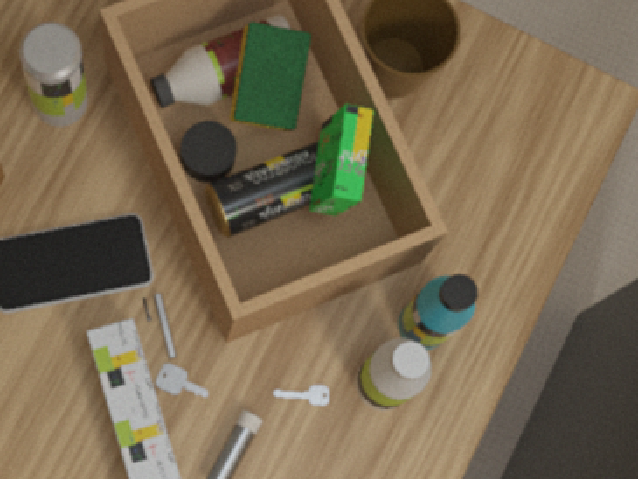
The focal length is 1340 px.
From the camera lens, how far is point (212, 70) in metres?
1.240

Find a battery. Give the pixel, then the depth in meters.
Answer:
(235, 450), 1.195 meters

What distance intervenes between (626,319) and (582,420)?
0.151m

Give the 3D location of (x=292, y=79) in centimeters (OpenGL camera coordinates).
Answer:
(-2.4, 14.6, -123.1)

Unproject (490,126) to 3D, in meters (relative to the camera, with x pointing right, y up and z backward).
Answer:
(0.165, 0.109, -1.321)

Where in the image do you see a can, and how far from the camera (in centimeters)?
(263, 191), 122.0 centimeters

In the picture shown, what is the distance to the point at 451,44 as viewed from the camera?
1247 millimetres

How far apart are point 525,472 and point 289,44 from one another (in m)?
0.874

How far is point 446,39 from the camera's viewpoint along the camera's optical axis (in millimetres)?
1263

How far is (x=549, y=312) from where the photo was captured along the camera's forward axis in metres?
2.082

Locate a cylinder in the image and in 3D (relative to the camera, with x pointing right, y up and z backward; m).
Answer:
(208, 151), at (-0.102, 0.082, -1.250)

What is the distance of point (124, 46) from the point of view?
1.170 metres

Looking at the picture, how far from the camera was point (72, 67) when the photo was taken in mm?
1147

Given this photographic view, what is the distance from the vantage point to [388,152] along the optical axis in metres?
1.202

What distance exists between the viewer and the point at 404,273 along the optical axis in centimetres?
127.6
